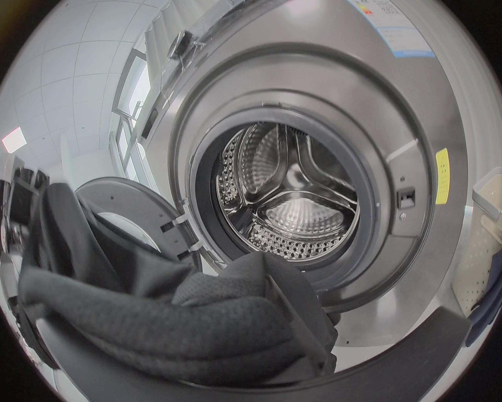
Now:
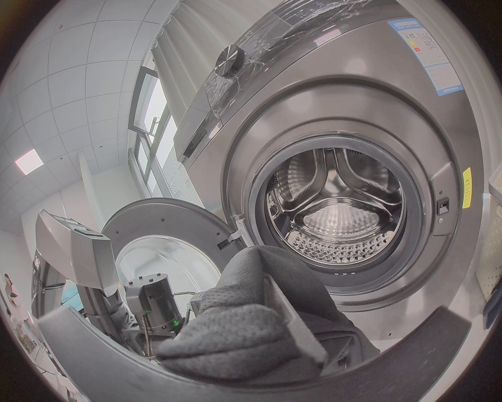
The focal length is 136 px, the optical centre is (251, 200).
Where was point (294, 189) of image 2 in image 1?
[257, 181]
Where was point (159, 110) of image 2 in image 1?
[144, 94]
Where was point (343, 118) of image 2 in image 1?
[273, 88]
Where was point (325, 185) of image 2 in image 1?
[287, 177]
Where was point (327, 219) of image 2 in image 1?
[287, 214]
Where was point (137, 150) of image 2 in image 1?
[119, 134]
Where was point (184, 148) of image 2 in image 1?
[142, 129]
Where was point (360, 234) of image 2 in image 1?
[321, 233]
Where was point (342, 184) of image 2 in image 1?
[305, 179]
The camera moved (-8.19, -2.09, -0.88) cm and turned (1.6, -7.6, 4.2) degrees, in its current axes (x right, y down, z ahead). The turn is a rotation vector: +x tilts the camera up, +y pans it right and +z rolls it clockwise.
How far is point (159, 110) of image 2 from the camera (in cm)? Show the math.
Match in image 1: (144, 94)
Lens distortion: too large to triangulate
Depth ≈ 155.5 cm
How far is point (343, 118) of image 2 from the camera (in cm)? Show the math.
Match in image 1: (273, 88)
Lens distortion: too large to triangulate
Depth ≈ 13.3 cm
